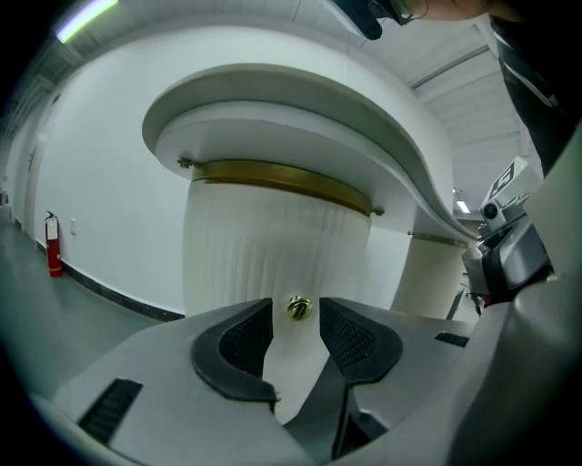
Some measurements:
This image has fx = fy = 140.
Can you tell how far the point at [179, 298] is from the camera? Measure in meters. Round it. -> Somewhere near 0.52 m.
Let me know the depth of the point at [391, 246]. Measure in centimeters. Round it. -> Roughly 83 cm from the viewpoint.
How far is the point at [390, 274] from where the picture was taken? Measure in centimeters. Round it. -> Its depth is about 88 cm.
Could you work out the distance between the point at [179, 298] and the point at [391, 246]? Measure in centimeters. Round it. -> About 129 cm.
